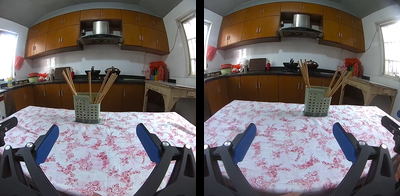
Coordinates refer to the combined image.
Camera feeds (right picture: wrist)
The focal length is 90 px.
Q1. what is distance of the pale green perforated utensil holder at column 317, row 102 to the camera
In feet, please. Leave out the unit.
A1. 1.4

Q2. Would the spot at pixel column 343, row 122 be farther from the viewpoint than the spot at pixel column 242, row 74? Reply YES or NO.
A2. NO

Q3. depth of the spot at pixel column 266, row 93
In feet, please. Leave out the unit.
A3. 5.2

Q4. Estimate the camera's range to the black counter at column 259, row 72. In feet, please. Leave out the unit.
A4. 4.9

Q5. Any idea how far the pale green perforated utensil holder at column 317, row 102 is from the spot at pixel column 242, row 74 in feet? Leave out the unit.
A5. 5.2

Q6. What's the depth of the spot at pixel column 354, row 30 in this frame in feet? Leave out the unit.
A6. 4.8

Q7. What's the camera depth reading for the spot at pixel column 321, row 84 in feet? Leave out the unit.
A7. 5.3

